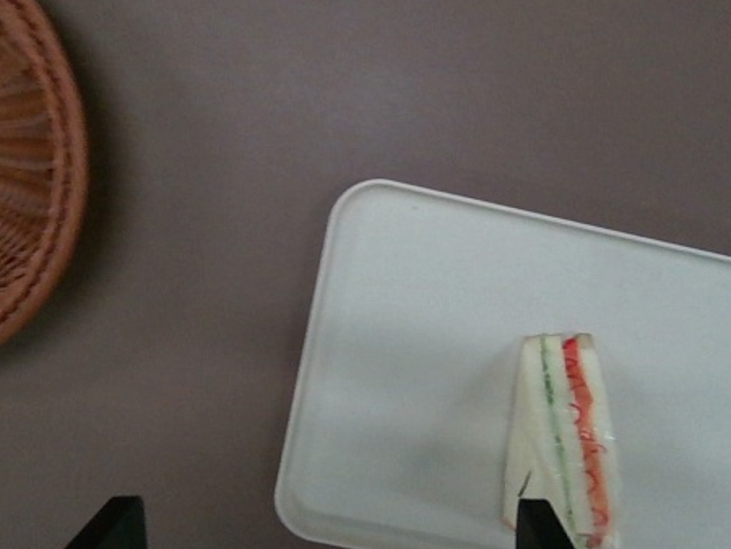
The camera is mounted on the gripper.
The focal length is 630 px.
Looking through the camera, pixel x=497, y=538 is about 46cm away.
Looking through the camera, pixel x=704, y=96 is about 42cm away.
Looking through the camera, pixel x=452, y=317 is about 44cm away.
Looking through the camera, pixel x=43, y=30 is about 37cm away.
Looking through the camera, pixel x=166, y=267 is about 44cm away.
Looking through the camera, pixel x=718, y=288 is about 43cm away.
